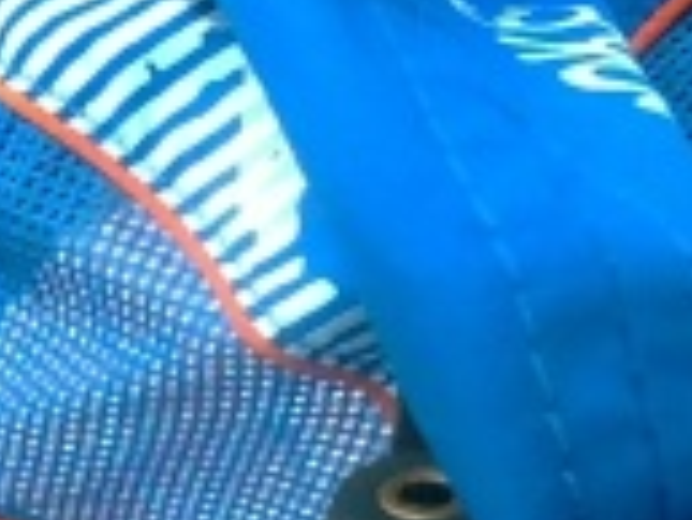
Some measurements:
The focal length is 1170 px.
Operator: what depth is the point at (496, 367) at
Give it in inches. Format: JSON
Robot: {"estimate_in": 2.7}
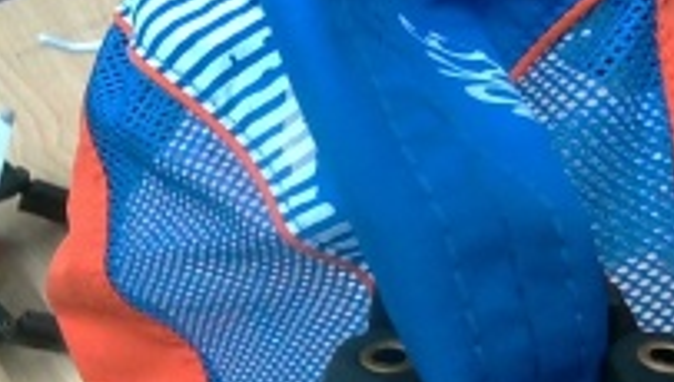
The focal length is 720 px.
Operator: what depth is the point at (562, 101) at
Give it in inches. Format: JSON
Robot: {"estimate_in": 4.1}
